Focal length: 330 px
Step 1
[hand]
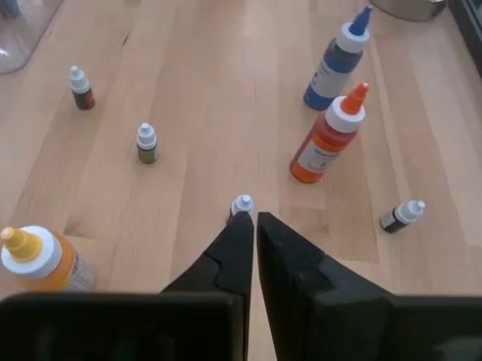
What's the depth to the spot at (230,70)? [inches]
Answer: 15.6 inches
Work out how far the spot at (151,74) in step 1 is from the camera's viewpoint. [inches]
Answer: 14.5 inches
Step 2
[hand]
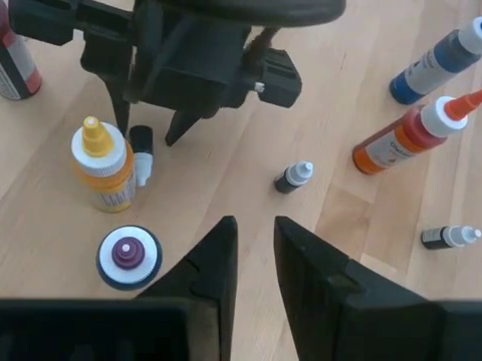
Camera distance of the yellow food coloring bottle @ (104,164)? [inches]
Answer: 6.3 inches
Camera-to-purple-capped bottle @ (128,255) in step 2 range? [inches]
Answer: 5.8 inches
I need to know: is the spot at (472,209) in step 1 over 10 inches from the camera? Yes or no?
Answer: yes
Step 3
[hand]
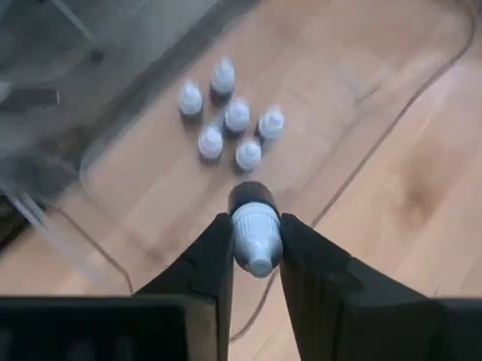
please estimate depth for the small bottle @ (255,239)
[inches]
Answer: 3.6 inches
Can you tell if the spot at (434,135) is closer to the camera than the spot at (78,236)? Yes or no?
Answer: no
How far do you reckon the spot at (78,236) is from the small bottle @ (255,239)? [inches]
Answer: 7.7 inches
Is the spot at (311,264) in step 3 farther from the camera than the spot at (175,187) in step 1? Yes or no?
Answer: no
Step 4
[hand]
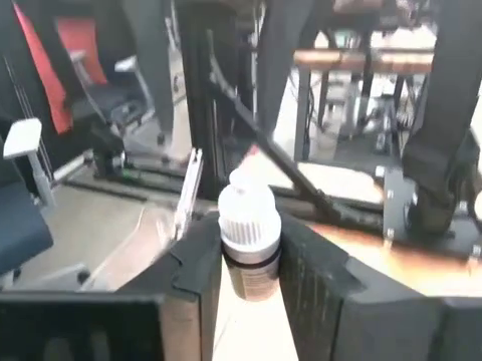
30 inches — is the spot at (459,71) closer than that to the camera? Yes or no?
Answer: yes
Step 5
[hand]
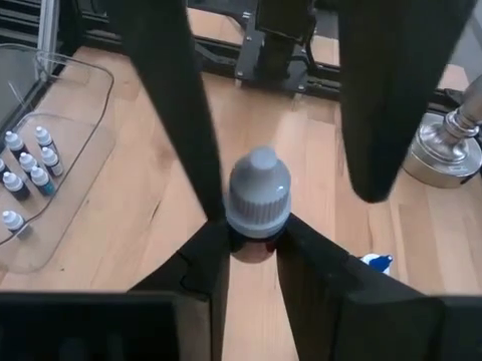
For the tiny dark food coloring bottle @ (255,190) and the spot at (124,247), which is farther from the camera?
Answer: the spot at (124,247)
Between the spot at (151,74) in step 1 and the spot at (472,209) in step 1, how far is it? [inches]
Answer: 14.8 inches
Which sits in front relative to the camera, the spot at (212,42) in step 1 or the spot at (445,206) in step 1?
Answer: the spot at (445,206) in step 1
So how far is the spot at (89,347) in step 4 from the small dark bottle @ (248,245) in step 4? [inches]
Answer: 2.2 inches
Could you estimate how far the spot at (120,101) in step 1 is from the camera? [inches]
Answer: 13.5 inches
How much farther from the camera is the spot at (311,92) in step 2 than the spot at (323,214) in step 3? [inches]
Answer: 2.7 inches
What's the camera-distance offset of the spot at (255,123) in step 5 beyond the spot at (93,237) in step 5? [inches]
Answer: 5.8 inches
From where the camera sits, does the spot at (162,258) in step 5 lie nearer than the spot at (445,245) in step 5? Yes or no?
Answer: yes
